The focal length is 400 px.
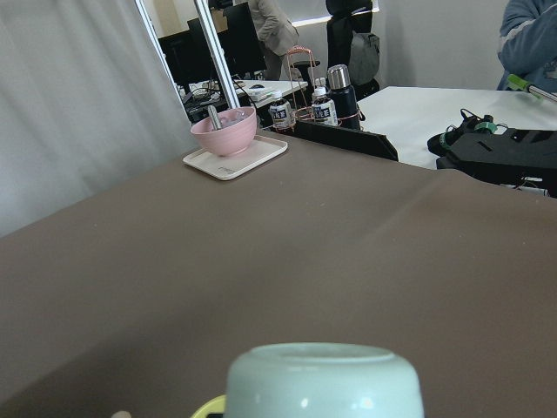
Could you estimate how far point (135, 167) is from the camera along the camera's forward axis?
180.9 centimetres

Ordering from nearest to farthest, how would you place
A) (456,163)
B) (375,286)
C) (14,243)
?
1. (375,286)
2. (456,163)
3. (14,243)

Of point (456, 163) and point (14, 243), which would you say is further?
point (14, 243)

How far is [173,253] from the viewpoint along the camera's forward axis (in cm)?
77.1

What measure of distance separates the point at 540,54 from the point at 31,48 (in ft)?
5.729

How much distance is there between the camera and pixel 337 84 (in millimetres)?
1143

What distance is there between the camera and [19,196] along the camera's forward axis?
1.558 m

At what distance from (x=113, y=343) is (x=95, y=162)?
4.268 ft

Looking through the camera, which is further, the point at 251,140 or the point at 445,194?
the point at 251,140

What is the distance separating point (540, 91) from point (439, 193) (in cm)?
64.7

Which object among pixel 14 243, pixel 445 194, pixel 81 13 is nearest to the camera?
pixel 445 194

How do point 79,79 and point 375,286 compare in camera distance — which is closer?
point 375,286

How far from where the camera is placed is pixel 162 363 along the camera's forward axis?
0.530 metres

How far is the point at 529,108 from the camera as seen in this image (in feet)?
3.644

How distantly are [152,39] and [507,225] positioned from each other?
165.2 cm

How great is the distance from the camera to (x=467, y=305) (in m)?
0.476

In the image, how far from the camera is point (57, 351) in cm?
61.1

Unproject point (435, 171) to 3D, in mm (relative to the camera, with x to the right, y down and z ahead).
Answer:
(299, -70, 771)

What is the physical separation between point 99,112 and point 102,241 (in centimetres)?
97.2

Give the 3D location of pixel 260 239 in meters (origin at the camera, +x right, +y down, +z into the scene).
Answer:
(-0.034, 0.058, 0.729)

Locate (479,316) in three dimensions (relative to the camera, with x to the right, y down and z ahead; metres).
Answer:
(0.228, 0.124, 0.458)

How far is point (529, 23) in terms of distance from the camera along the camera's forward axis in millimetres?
1200

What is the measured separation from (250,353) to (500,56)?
5.025 ft
